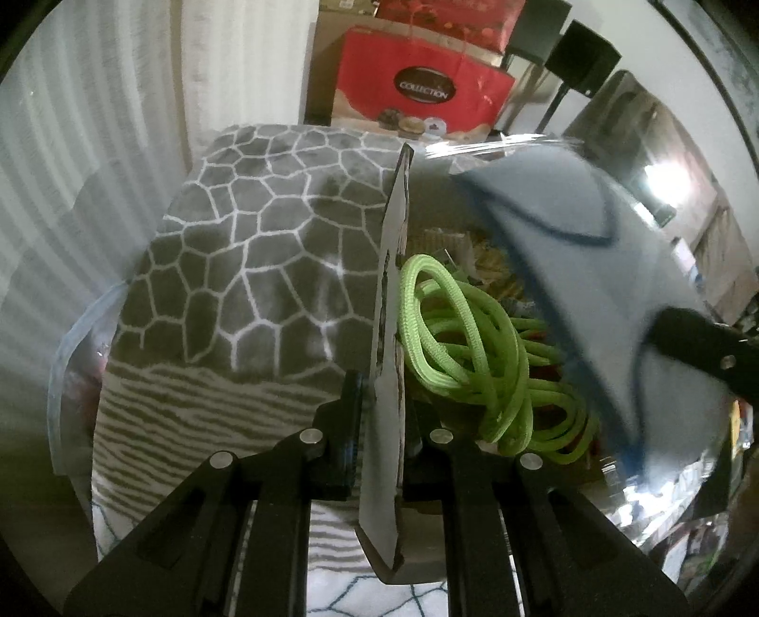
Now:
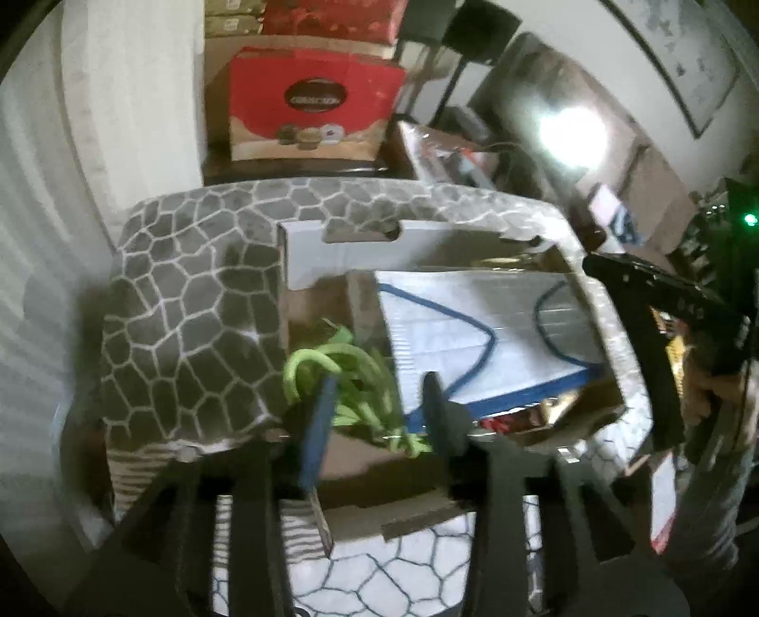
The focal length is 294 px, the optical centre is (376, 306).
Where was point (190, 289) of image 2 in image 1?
[273, 207]
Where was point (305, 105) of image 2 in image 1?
[413, 93]
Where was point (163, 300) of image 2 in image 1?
[238, 212]
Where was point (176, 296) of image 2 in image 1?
[254, 211]
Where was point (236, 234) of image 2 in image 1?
[338, 168]
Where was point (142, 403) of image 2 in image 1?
[172, 313]
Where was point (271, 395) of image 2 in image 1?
[342, 343]
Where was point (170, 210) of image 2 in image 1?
[267, 136]
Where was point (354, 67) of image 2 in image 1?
[466, 64]
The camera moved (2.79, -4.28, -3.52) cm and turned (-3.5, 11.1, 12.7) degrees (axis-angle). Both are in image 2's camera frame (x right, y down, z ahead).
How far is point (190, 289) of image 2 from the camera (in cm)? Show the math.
Same point in image 1: (273, 207)
Lens distortion: too large to triangulate
Depth ≈ 19.3 cm
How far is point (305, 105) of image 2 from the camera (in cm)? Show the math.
Same point in image 1: (413, 93)
Lens distortion: too large to triangulate
Depth ≈ 44.7 cm
